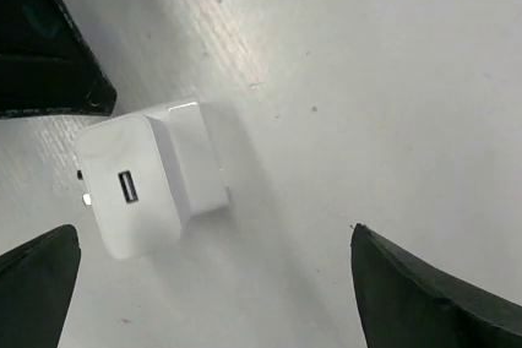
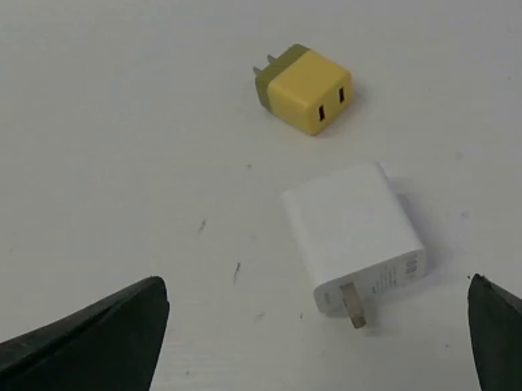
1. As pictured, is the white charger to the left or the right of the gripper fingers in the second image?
right
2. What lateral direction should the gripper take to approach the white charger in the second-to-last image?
left
